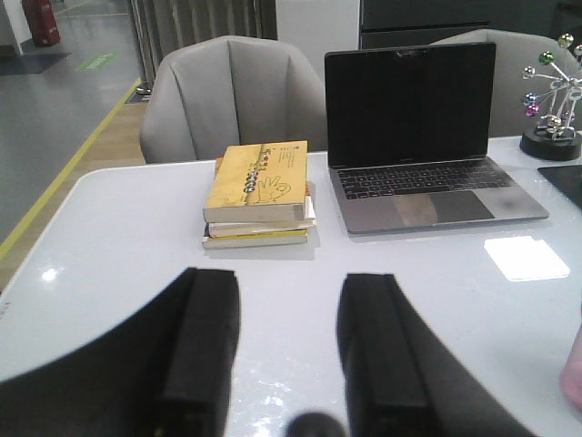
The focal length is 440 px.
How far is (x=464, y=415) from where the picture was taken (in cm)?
6.7

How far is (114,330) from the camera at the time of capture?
85 millimetres

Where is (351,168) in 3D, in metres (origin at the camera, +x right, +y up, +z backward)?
(0.111, 0.054, -0.826)

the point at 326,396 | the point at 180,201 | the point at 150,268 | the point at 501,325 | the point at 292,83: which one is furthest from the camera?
the point at 292,83

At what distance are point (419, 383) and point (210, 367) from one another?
0.036 metres

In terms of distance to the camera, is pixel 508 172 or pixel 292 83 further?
pixel 292 83

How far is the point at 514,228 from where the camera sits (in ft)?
2.163

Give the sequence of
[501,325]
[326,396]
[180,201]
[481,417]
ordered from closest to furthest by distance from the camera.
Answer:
1. [481,417]
2. [326,396]
3. [501,325]
4. [180,201]

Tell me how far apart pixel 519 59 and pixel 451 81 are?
40.6 cm

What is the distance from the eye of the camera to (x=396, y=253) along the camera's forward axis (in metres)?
0.622

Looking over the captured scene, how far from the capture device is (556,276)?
22.36 inches

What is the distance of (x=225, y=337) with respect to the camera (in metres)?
0.089

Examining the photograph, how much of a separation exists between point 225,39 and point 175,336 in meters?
1.151

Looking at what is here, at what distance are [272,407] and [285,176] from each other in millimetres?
351

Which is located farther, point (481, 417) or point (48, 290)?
point (48, 290)

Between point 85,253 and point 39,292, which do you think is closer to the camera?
point 39,292

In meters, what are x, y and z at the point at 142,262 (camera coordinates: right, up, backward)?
(-0.211, -0.091, -0.633)

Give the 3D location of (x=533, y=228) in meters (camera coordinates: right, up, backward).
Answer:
(0.352, -0.045, -0.655)

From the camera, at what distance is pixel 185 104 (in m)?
1.103

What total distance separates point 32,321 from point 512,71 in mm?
1101

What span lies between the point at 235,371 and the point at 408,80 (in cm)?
56.7

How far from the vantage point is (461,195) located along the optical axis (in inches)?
28.59

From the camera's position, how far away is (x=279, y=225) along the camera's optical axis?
64.5 cm
